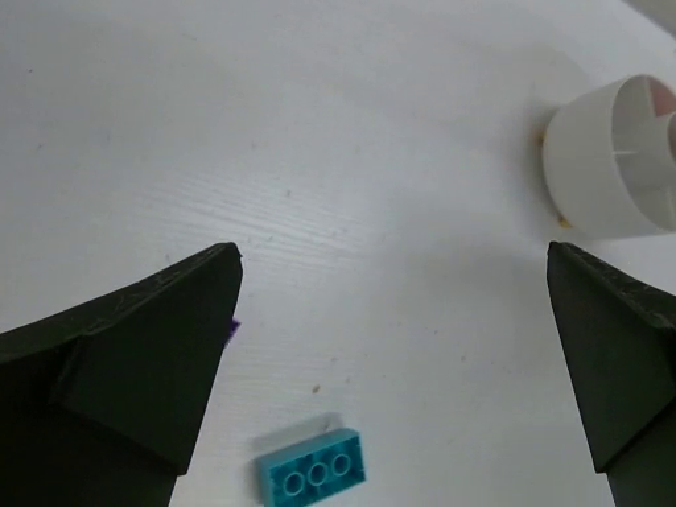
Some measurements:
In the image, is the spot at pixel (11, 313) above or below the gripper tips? The spot at pixel (11, 313) appears below the gripper tips in the image.
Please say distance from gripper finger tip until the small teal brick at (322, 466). Around 239 mm to the small teal brick at (322, 466).
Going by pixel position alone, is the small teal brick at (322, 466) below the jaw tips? Yes.
